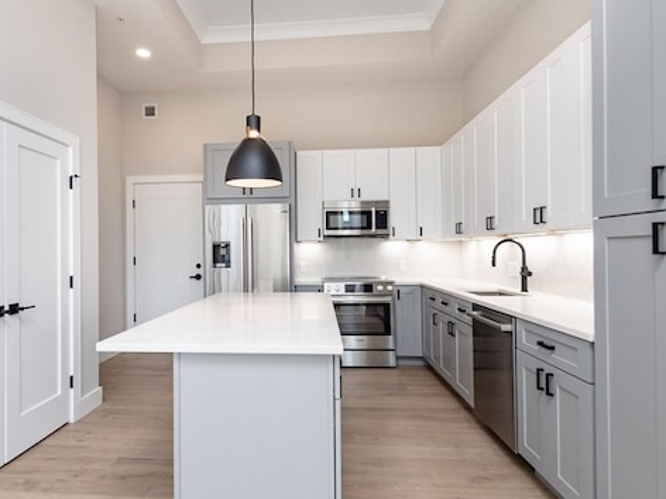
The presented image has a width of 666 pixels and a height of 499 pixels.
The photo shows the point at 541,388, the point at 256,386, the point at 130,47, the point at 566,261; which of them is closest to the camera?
the point at 256,386

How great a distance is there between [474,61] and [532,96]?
7.06ft

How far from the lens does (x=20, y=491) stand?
1.99 metres

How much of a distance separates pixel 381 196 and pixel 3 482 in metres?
4.00

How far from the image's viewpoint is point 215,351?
4.94ft

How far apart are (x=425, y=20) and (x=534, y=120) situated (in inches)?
92.3

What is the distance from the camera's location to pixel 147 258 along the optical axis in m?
4.97

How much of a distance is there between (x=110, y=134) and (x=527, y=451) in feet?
16.8

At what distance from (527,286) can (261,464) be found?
8.58 ft

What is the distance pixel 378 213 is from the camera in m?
4.58

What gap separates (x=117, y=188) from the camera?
4.84 meters

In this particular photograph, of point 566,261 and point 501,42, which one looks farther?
point 501,42

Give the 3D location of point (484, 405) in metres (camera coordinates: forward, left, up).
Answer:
(2.86, -1.01, -1.06)

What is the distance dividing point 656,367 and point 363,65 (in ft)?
13.0

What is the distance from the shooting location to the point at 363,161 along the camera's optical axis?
4.65 m

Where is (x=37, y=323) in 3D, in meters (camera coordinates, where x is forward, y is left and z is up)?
(2.53, 2.01, -0.50)

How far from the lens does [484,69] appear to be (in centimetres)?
436

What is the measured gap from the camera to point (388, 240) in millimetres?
5011

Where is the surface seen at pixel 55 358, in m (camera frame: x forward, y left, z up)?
(2.70, 2.00, -0.79)

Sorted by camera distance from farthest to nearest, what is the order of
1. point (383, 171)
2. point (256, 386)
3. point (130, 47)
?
point (383, 171) > point (130, 47) > point (256, 386)

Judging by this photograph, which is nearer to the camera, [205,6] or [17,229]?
[17,229]

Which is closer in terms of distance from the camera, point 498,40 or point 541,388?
point 541,388

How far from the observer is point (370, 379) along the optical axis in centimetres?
398
